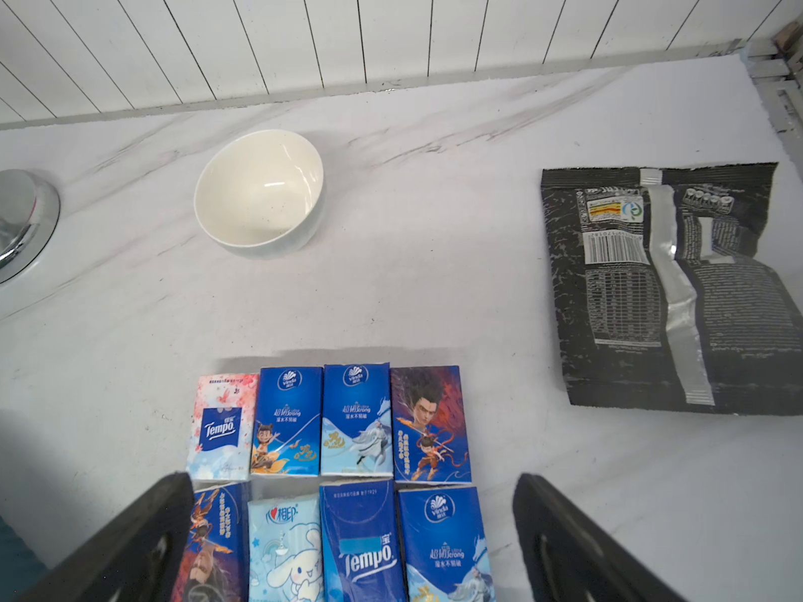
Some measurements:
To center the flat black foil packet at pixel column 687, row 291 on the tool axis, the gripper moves 255 mm to the right and 21 mm down.
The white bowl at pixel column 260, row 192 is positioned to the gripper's left.
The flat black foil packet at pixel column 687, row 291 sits 311 mm from the gripper's fingertips.
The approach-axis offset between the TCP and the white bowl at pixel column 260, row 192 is 308 mm.
